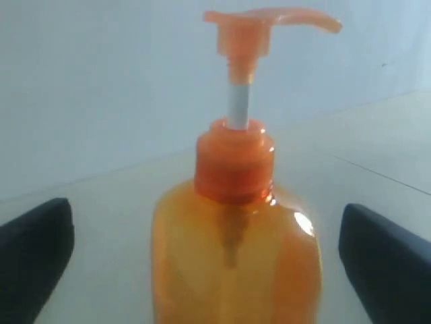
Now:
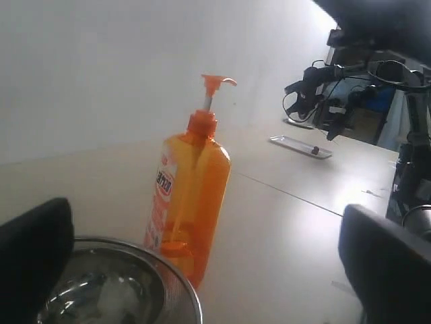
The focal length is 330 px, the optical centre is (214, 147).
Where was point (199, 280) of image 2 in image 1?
out of view
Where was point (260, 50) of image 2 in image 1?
out of view
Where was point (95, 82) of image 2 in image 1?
[162, 69]
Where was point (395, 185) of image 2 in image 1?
out of view
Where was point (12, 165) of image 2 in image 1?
[73, 185]
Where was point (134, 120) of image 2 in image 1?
[225, 112]
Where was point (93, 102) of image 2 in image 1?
[163, 97]
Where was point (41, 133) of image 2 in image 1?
[102, 144]
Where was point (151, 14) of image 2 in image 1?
out of view
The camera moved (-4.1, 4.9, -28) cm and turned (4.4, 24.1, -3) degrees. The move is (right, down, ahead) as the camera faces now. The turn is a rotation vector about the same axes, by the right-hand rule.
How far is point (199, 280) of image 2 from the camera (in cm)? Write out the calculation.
In image 1: out of view, so can't triangulate
Depth by eye ≈ 44.4 cm
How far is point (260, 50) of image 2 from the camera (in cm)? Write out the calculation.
In image 1: out of view, so can't triangulate
Depth by eye ≈ 138.3 cm
